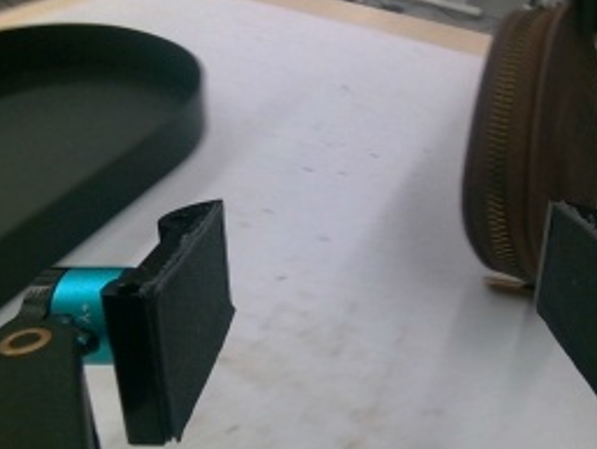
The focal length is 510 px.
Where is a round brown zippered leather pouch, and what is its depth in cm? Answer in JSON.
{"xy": [535, 133], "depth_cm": 17.3}
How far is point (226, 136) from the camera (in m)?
0.296
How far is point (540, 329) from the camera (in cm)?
21.0
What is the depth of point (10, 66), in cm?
31.4
